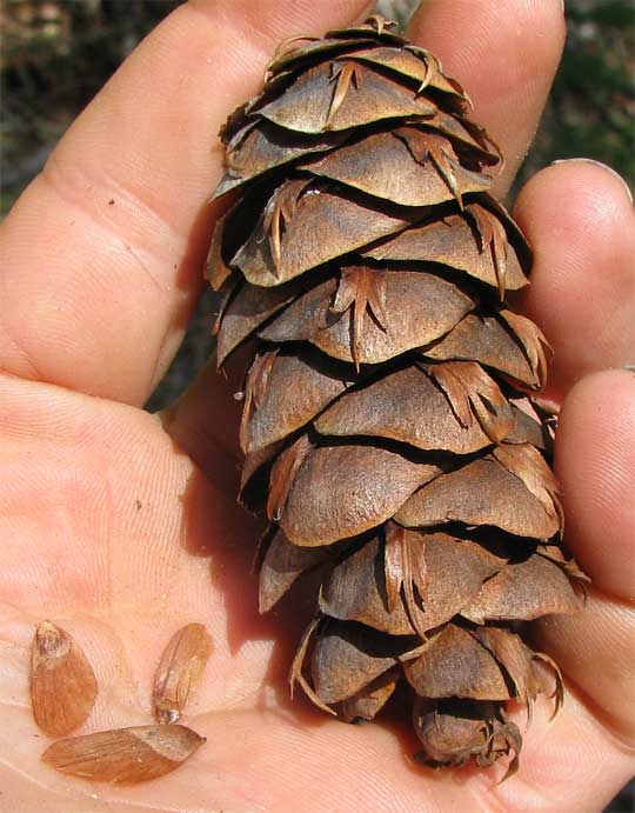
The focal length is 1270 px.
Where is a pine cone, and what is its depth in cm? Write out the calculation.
Pixel: (390, 392)
Edge pixels: (332, 33), (455, 762)
Size in the image = √((455 − 332)² + (762 − 33)²) = 739 px
Physical size ≈ 7.9 cm
Depth = focal length × physical size / size in the image = 1270 × 7.9 / 739 = 13.6 cm
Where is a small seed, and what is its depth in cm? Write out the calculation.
Pixel: (124, 753)
Edge pixels: (44, 760), (204, 741)
Size in the image = √((204 − 44)² + (760 − 741)²) = 161 px
Physical size ≈ 1.8 cm
Depth = focal length × physical size / size in the image = 1270 × 1.8 / 161 = 14.2 cm
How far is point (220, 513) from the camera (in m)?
0.16
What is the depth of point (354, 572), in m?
0.14
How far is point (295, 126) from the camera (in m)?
0.14
